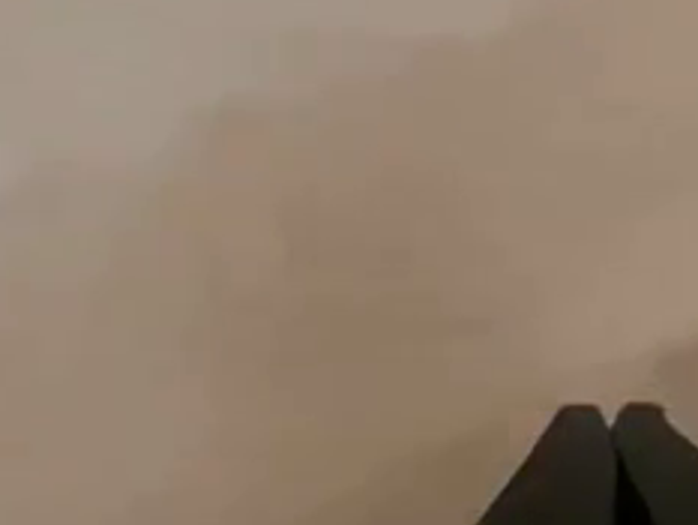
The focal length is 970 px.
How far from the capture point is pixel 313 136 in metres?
0.129

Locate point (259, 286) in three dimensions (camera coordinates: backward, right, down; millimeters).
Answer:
(-127, -11, 3)

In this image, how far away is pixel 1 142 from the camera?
0.128m

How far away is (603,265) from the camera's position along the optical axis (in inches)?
5.07

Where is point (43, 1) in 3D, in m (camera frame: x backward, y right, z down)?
(-0.129, -0.037, -0.032)

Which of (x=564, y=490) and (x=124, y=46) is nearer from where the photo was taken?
(x=564, y=490)

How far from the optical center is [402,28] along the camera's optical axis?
13.0 centimetres

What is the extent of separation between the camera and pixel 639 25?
13.1 centimetres

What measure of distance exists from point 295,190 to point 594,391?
4.8 cm

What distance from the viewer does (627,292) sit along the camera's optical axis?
129 millimetres

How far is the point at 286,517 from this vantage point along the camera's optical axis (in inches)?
4.92

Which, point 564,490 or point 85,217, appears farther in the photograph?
point 85,217

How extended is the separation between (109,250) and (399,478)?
0.046m

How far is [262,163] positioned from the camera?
0.421ft

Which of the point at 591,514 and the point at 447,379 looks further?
the point at 447,379

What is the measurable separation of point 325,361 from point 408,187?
2.5 centimetres

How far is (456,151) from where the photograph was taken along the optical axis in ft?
0.424

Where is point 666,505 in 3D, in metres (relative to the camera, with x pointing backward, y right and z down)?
(-0.076, 0.026, 0.020)

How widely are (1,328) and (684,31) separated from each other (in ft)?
0.320

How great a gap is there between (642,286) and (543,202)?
18 millimetres
